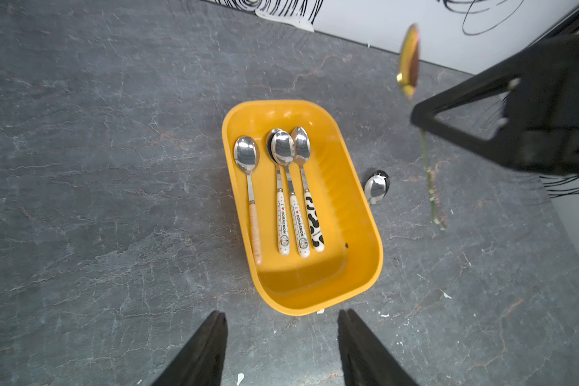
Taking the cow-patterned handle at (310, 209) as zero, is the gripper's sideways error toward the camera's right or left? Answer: Left
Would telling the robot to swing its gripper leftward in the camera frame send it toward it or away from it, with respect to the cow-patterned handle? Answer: Away from it
